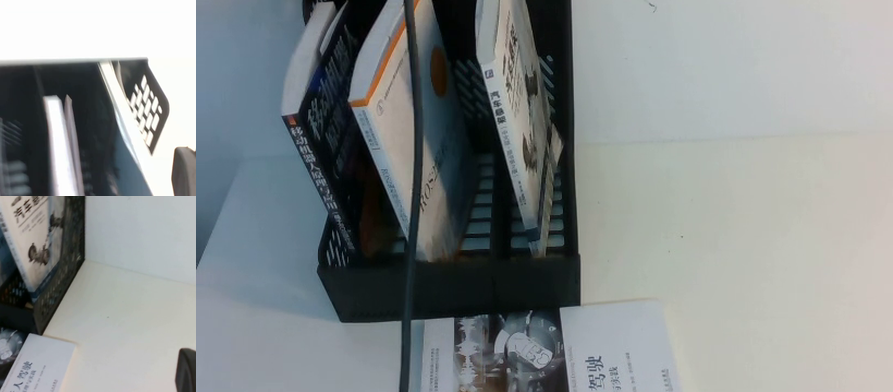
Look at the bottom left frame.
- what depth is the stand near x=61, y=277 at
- About 0.553 meters from the camera.
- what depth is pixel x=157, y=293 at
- About 0.614 meters from the camera.
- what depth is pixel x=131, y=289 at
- About 0.621 meters from the camera.
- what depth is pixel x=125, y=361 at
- About 0.498 meters from the camera.
